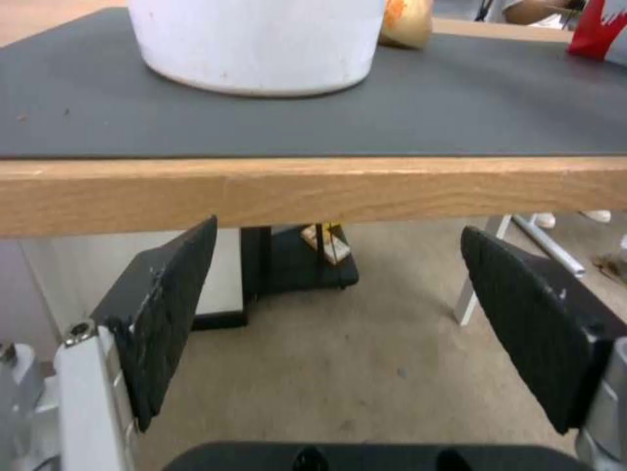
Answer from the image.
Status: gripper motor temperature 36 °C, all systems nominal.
Operator: Is the surface at (140, 349) farther from the camera than the bowl at (262, 46), or is it the other way around?
Robot: The bowl at (262, 46)
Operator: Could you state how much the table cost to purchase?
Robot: The purchase price of the table cannot be determined from the photo.
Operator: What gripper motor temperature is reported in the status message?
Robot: The reported gripper motor temperature is 36 °C.
Operator: Between the bowl at (262, 46) and the surface at (215, 77), how far is it? Answer in centimetres.
Robot: 3.5 cm
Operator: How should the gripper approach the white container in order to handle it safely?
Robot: It should first rise clear of the table's edge, then grip the container gently by its side or rim while keeping it level.
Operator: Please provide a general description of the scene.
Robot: The view shows a table with a dark grey surface and a light wooden edge, on which several items rest, including a white rounded container. Two black gripper fingers extend into the view in front of the table. Below the tabletop, a plain floor, part of a white furnishing and a low black stand are visible.
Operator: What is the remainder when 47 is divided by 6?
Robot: The remainder is 5.
Operator: How far is the surface at (140, 349) away from the surface at (272, 403)? Answer in centimetres.
Robot: 91.0 cm
